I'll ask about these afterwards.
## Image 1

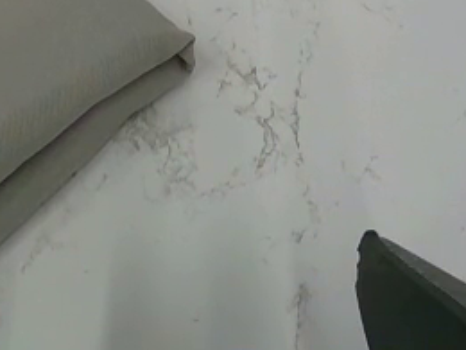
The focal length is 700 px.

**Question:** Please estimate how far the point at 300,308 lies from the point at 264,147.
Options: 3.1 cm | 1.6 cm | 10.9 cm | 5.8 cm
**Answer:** 5.8 cm

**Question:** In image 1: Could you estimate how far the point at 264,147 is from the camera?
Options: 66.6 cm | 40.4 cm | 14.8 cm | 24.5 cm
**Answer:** 24.5 cm

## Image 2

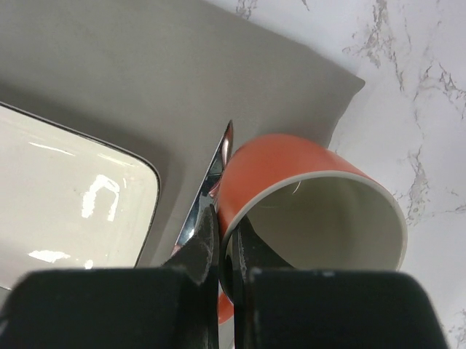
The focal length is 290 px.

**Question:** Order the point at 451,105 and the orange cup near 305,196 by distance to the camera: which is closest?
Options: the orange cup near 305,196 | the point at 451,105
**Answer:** the orange cup near 305,196

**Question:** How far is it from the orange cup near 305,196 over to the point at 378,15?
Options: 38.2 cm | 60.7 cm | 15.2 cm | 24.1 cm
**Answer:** 15.2 cm

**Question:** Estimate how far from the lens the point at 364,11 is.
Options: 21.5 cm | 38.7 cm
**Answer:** 21.5 cm

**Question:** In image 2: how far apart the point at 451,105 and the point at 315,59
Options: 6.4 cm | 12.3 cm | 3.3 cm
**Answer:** 12.3 cm

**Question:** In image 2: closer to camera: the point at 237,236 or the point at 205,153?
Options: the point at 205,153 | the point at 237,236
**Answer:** the point at 237,236

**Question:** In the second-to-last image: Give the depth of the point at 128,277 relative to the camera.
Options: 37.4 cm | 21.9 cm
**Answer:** 21.9 cm

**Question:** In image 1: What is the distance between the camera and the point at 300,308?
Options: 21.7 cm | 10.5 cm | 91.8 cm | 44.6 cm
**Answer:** 21.7 cm

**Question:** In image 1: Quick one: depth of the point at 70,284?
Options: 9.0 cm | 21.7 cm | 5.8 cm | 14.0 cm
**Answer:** 21.7 cm

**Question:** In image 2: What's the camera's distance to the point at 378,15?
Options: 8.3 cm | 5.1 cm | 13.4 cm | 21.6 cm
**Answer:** 21.6 cm

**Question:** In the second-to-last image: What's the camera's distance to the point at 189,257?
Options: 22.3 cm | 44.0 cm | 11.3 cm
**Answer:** 22.3 cm

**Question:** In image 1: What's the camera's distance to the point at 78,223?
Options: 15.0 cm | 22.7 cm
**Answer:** 22.7 cm

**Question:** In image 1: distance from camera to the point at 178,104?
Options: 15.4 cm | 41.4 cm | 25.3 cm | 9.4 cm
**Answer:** 25.3 cm

